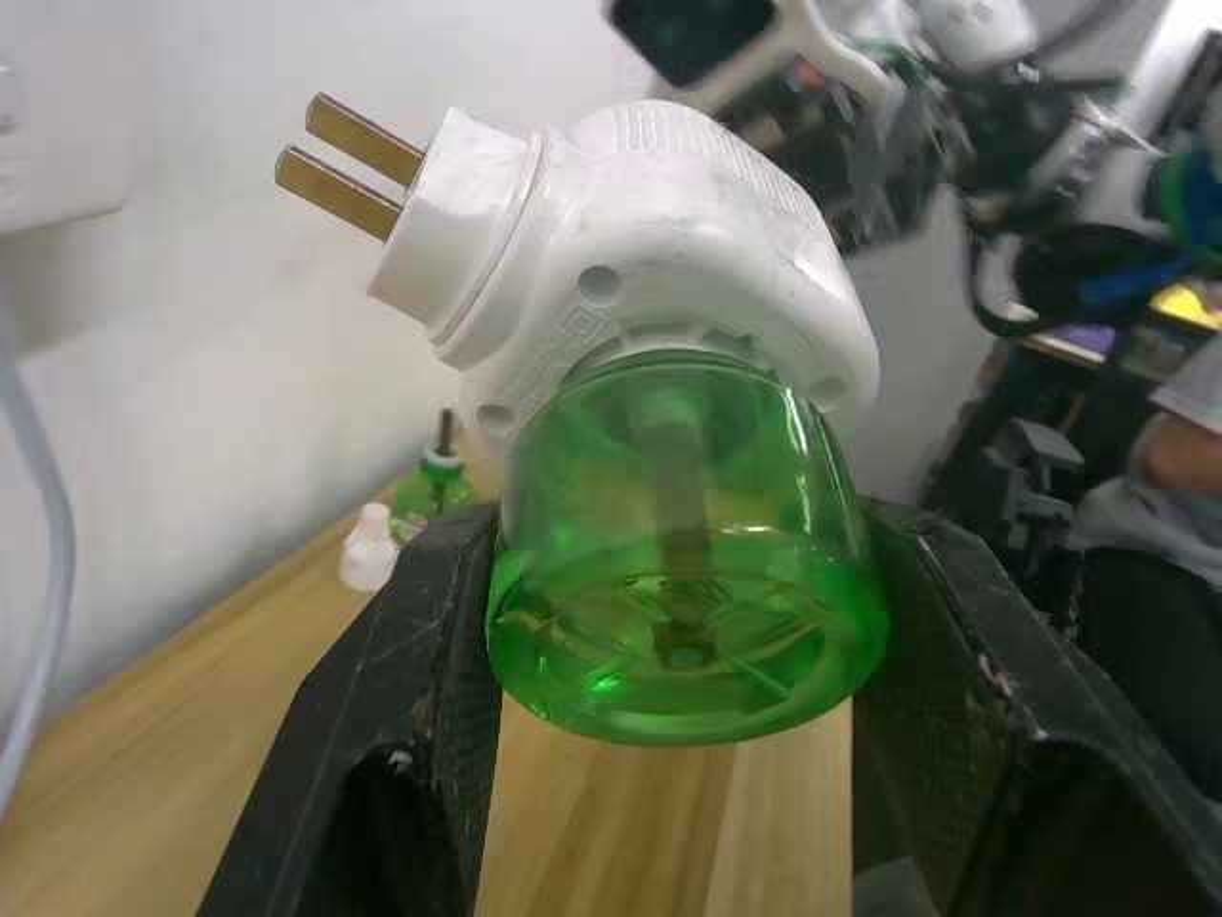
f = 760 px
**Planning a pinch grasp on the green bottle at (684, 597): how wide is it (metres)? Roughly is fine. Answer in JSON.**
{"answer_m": 0.04}

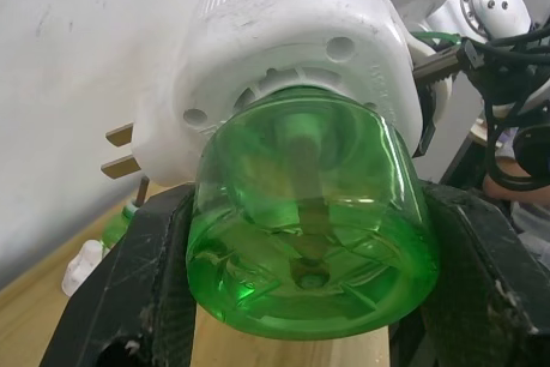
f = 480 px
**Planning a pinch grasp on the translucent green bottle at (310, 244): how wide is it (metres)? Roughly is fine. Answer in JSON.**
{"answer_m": 0.04}

